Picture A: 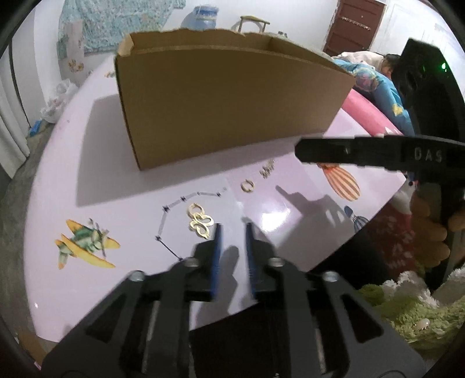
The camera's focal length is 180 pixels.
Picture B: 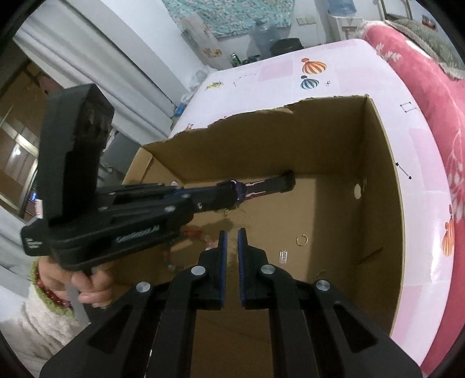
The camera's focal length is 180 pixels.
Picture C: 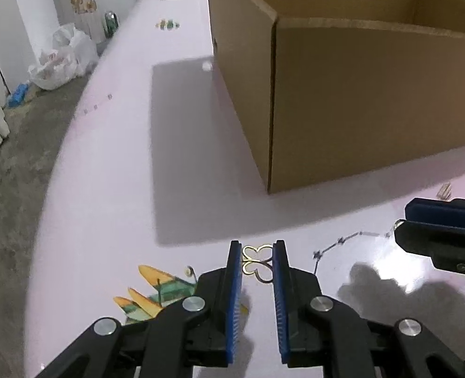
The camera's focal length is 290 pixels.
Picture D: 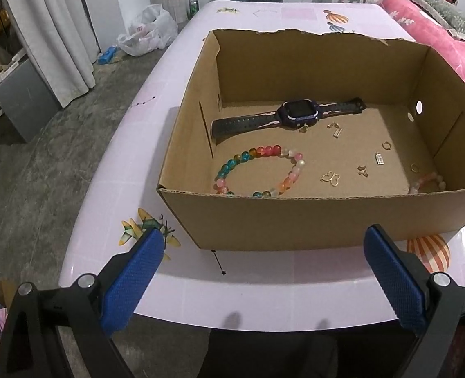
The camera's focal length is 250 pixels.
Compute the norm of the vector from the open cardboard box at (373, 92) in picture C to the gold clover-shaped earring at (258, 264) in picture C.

I get 11.1 centimetres.

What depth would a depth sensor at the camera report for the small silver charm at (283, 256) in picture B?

Approximately 18.5 centimetres.

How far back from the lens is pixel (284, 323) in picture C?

7.5 centimetres, roughly.

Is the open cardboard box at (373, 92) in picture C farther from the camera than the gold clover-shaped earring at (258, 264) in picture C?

no

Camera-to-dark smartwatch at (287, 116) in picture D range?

About 29.6 centimetres from the camera.

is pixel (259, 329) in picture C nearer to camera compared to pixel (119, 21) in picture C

yes

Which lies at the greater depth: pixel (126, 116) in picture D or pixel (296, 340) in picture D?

Looks like pixel (126, 116) in picture D.

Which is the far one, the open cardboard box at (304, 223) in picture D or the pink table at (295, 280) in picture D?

I think the pink table.

